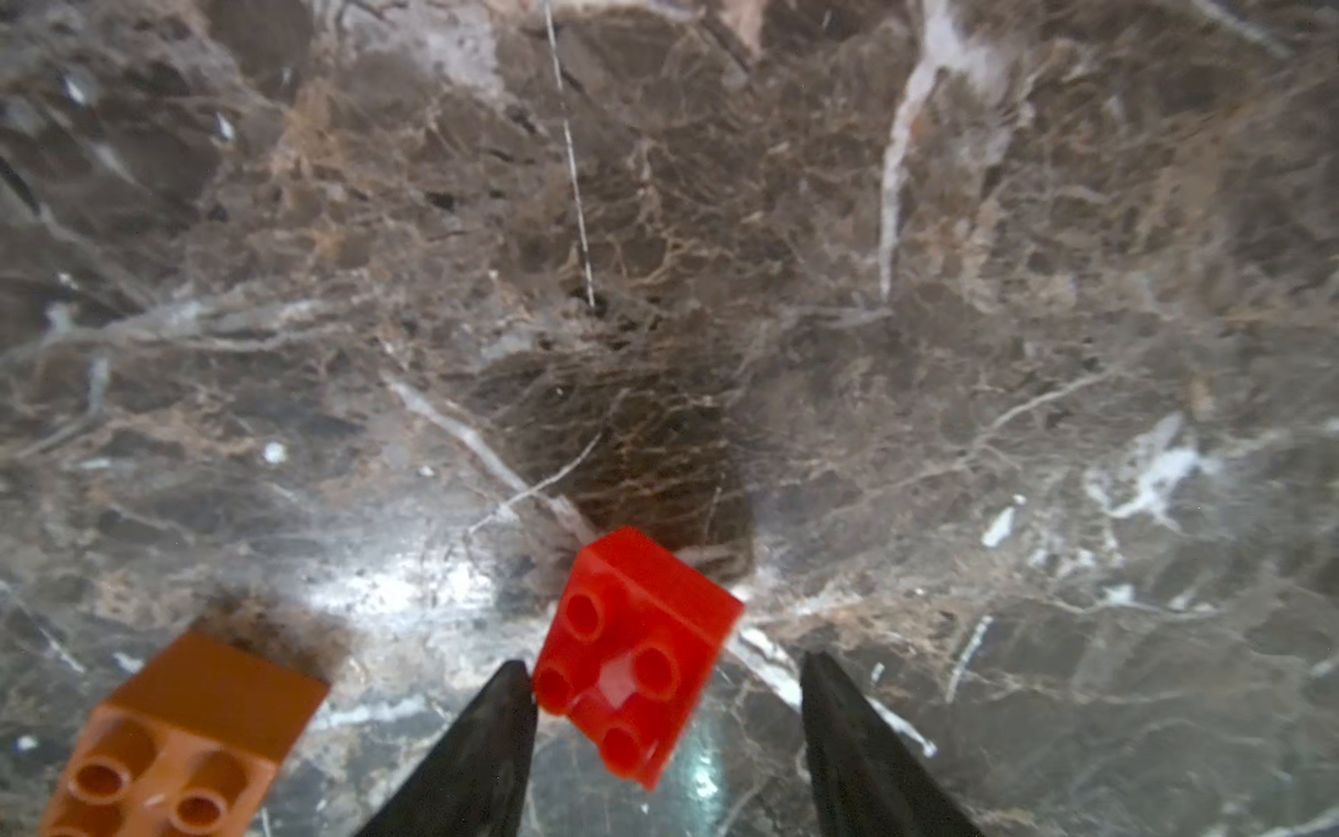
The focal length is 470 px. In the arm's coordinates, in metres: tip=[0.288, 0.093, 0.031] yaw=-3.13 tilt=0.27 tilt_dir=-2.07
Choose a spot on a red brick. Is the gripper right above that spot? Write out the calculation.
Red brick: pixel (638, 652)
Where the gripper would land: (670, 686)
Error right in the image ≈ -0.007 m
Error up in the image ≈ 0.012 m
Image right, in the arm's axes = (cos(yaw), sin(yaw)) = (cos(-3.13), sin(-3.13)) = (-1.000, -0.012)
Image up, in the arm's axes = (-sin(yaw), cos(yaw)) = (0.012, -1.000)
Move = error right * image right + error up * image up = -0.007 * (-1.000, -0.012) + 0.012 * (0.012, -1.000) = (0.007, -0.012) m
Goal = tip + move = (0.288, 0.093) + (0.007, -0.012) = (0.295, 0.081) m
Length of the move = sqrt(0.007^2 + (-0.012)^2) = 0.014 m
Lined up (within 0.02 m)? 0.014 < 0.02, so yes
